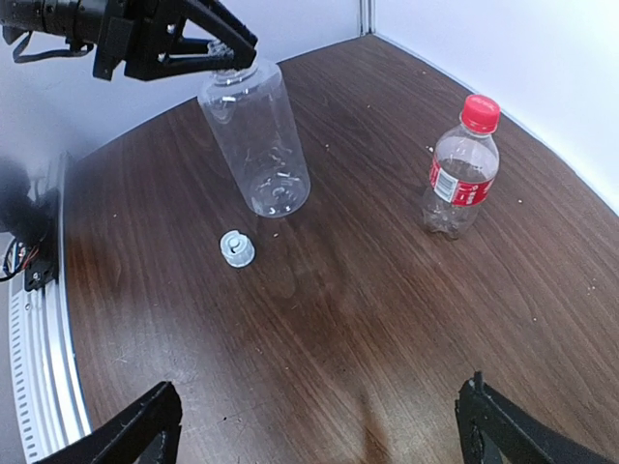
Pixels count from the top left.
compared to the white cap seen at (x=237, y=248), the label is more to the right in this shot.
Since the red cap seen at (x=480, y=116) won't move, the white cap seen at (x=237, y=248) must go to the right in the image to meet it.
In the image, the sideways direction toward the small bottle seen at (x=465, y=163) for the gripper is right.
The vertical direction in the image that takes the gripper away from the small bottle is down.
